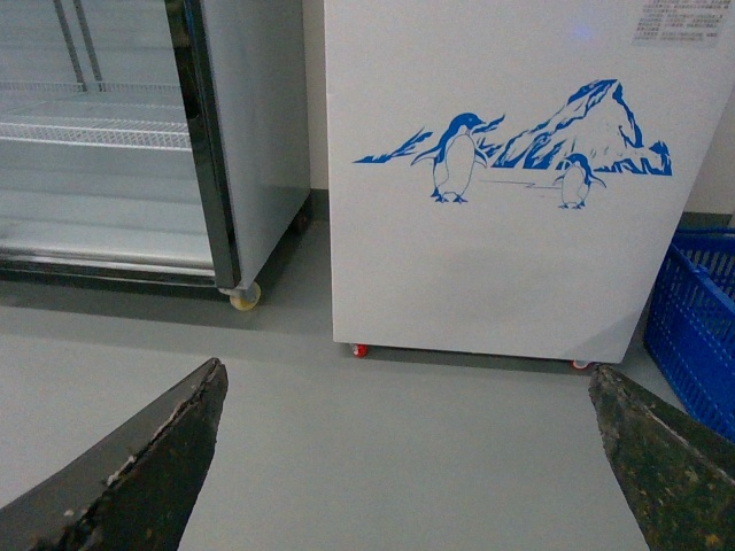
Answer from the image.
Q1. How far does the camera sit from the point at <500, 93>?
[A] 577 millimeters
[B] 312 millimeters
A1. [A]

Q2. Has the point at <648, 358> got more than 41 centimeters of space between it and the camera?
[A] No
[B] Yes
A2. [B]

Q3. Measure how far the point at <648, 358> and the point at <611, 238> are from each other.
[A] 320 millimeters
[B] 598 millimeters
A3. [A]

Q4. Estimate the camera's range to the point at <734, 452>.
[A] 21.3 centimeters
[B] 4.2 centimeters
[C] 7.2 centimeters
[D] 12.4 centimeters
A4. [C]

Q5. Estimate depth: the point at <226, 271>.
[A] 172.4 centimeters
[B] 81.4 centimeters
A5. [B]

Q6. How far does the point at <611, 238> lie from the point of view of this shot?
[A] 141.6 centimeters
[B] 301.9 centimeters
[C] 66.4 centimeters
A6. [C]

